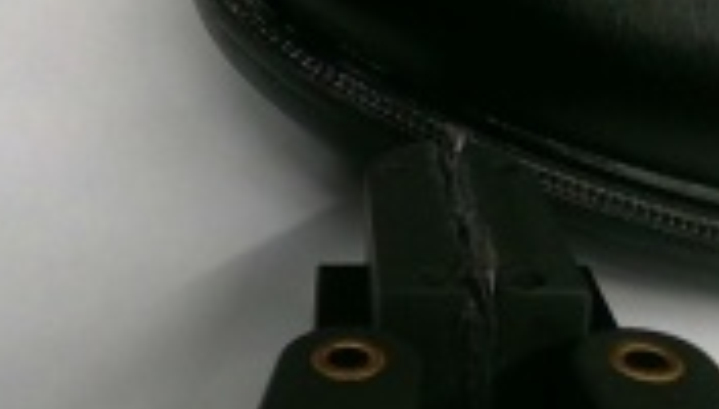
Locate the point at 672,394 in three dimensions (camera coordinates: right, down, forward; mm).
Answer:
(24, 14, 68)

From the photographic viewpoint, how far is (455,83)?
10.2cm

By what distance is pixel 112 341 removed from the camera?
13.7 cm

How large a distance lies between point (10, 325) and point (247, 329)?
3.6 centimetres

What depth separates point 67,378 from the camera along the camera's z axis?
0.442 ft

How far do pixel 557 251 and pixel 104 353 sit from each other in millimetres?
81

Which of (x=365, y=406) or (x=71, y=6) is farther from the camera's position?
(x=71, y=6)

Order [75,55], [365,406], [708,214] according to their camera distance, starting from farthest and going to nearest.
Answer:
[75,55] → [708,214] → [365,406]

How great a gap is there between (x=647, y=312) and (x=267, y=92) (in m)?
0.060

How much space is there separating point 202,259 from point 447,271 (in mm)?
72

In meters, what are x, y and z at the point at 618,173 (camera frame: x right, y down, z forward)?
(0.030, -0.004, 0.101)

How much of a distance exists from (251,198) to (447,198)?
2.45 inches

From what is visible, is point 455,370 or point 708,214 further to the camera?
point 708,214

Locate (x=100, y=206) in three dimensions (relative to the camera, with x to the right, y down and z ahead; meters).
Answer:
(-0.042, 0.000, 0.145)

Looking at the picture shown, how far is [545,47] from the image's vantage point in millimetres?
97

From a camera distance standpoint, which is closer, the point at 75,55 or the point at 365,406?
the point at 365,406

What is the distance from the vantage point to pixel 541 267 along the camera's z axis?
80 mm

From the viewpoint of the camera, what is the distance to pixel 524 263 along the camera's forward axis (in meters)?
0.080

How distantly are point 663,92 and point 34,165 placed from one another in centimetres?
10.1

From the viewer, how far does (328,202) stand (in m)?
0.144

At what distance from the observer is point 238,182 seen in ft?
0.484

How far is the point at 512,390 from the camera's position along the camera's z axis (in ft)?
0.257

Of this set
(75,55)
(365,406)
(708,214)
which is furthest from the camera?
(75,55)
